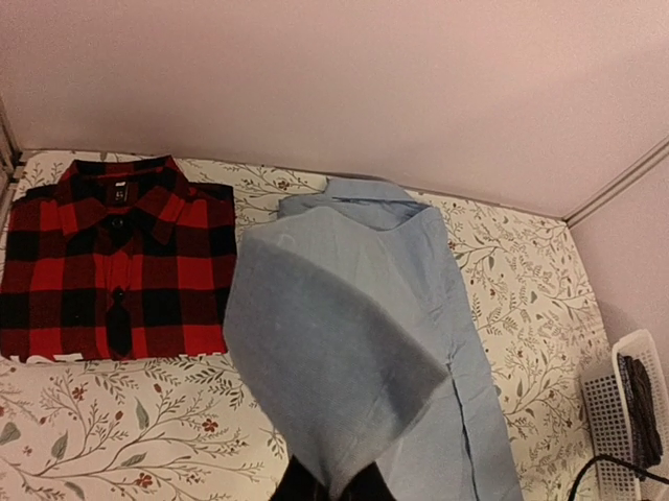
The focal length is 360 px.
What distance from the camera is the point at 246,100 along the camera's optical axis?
15.57 inches

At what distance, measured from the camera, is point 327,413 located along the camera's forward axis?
82mm

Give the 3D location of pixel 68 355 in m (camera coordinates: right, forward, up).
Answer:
(-0.246, 0.261, -0.103)

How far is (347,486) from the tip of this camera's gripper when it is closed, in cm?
3.4

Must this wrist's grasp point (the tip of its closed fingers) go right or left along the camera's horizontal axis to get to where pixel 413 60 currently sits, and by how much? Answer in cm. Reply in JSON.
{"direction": "right", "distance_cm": 9.7}

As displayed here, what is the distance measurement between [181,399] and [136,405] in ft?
0.15

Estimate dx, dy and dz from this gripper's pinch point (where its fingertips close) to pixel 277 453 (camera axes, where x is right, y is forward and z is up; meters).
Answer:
(-0.055, 0.226, -0.161)

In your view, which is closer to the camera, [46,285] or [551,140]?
[46,285]

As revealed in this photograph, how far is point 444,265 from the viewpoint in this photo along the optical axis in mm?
517

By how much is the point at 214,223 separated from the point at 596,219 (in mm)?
896

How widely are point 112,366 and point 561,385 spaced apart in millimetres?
683

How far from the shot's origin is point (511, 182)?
2.071ft

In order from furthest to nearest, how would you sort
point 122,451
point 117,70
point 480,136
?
point 480,136
point 117,70
point 122,451

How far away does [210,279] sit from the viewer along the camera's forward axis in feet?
1.16

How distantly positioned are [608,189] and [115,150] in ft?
3.37

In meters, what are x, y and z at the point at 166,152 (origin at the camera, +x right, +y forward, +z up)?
(-0.225, 0.441, 0.127)

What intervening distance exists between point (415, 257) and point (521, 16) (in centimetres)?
35.0

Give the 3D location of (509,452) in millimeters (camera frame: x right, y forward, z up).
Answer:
(256, 409, -297)

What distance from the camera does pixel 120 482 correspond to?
0.24 meters

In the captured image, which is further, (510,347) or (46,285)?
(510,347)

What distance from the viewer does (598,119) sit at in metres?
0.48

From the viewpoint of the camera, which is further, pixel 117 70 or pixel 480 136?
pixel 480 136

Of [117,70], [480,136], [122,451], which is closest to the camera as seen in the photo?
[122,451]

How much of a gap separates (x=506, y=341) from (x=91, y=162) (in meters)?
0.65

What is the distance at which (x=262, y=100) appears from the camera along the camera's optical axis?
40.1 centimetres

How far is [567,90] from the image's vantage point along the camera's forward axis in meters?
0.42

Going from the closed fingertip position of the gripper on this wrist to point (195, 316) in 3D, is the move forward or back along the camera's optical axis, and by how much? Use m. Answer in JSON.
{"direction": "forward", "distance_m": 0.230}
